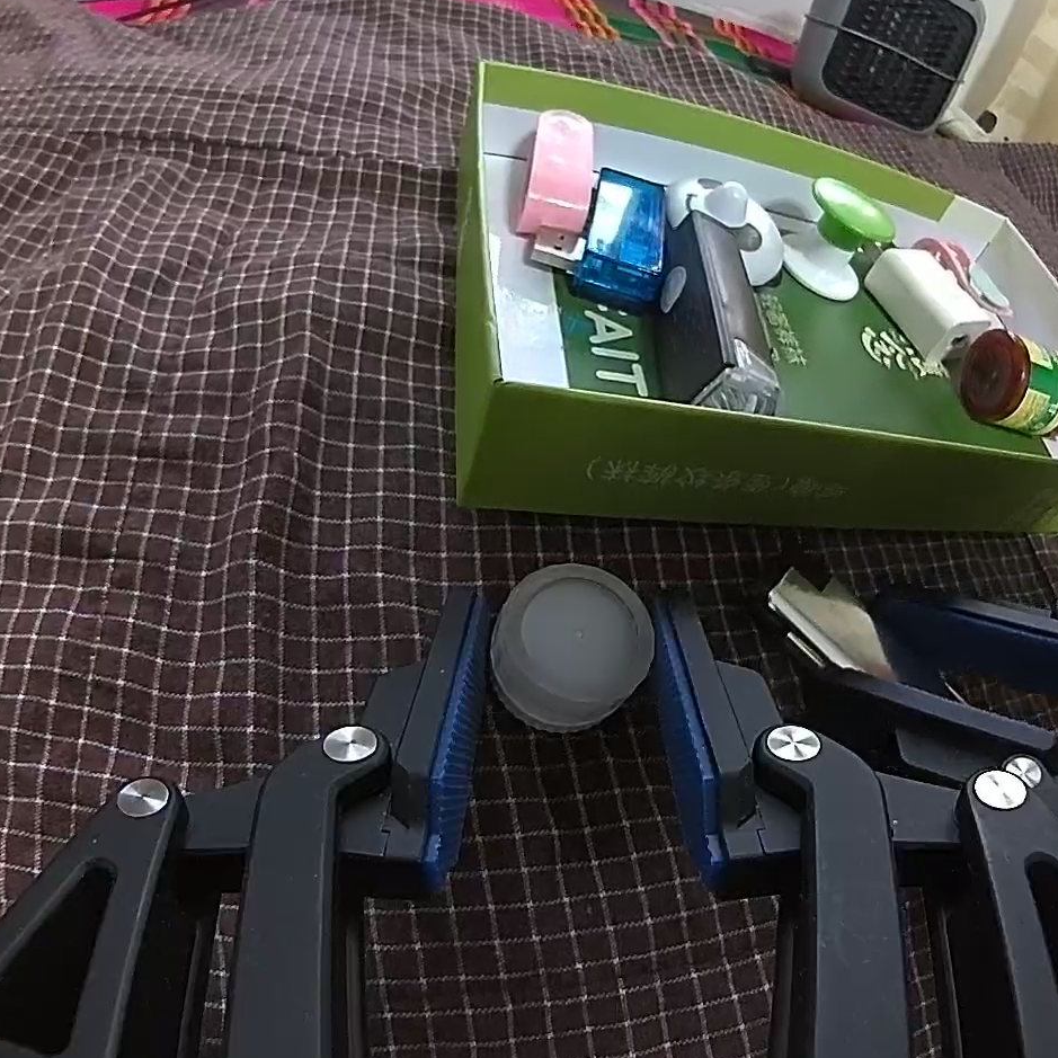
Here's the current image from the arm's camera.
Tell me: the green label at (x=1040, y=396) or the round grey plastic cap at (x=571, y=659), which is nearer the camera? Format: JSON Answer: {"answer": "round grey plastic cap"}
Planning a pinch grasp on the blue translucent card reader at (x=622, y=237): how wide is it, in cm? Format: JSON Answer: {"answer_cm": 2}
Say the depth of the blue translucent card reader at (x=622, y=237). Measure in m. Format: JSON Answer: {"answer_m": 0.18}
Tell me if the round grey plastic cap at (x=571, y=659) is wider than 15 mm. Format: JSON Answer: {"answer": true}
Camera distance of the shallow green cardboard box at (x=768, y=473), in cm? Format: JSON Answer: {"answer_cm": 13}
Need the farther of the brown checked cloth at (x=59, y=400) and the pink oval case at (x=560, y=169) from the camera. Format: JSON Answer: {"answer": "pink oval case"}
